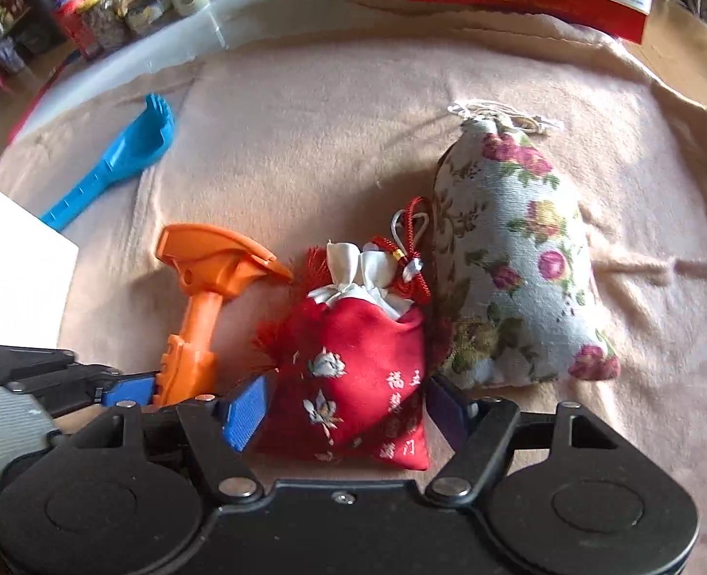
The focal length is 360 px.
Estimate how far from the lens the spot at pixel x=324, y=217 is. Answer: About 21.5 cm.
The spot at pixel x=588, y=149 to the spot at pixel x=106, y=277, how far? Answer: About 36.9 cm.
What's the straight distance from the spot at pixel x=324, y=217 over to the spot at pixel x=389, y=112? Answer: About 9.9 cm.
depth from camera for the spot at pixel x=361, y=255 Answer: About 14.2 cm.
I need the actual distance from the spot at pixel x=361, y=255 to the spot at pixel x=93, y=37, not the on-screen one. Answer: About 65.4 cm.
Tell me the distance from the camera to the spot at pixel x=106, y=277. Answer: About 22.7 cm.
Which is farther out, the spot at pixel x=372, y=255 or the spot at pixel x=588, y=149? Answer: The spot at pixel x=588, y=149.
